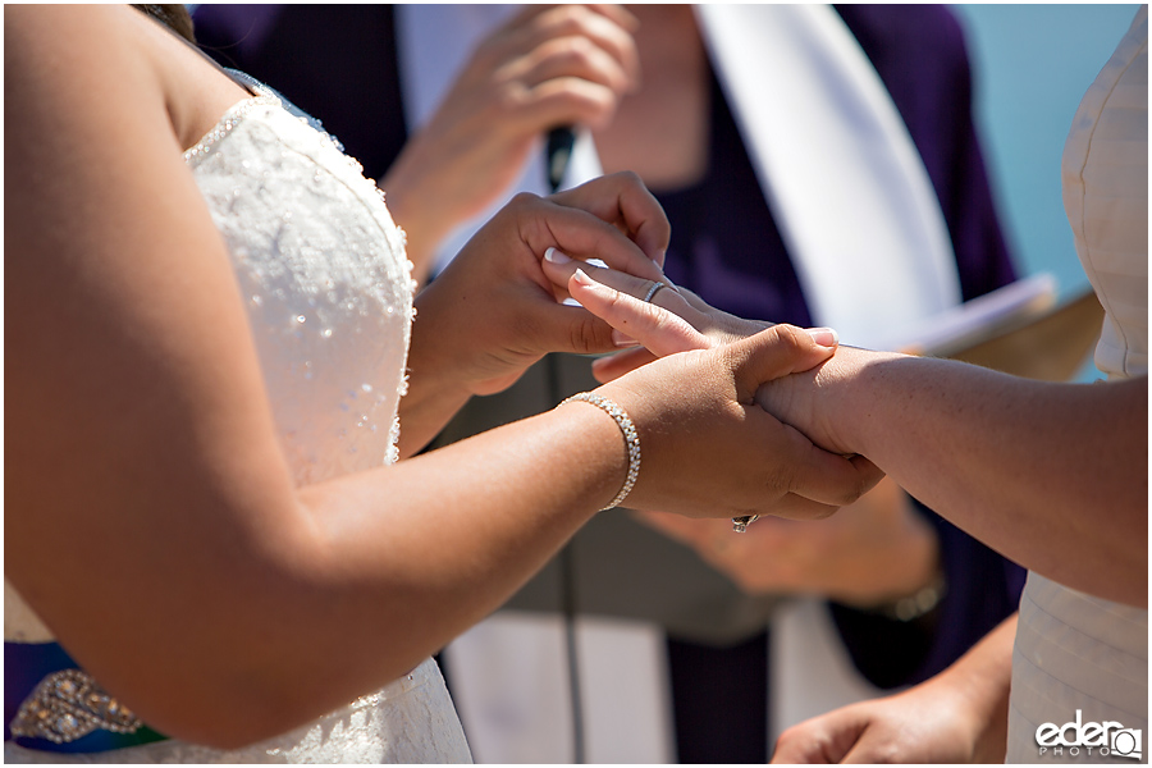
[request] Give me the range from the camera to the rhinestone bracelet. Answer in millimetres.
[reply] 792 mm
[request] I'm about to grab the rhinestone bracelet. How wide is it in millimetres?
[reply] 7 mm
